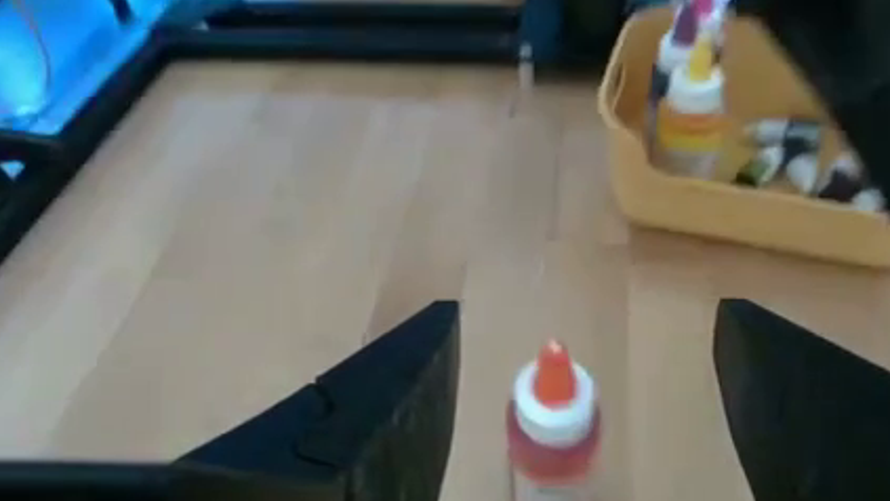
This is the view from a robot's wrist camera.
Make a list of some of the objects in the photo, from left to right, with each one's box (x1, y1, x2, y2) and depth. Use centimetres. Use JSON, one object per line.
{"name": "yellow glue bottle", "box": [654, 34, 726, 179], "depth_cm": 36.3}
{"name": "small paint bottle", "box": [734, 145, 785, 187], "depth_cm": 42.8}
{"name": "small paint bottle", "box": [747, 118, 823, 152], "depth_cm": 44.6}
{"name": "small paint bottle", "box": [785, 152, 818, 196], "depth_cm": 42.3}

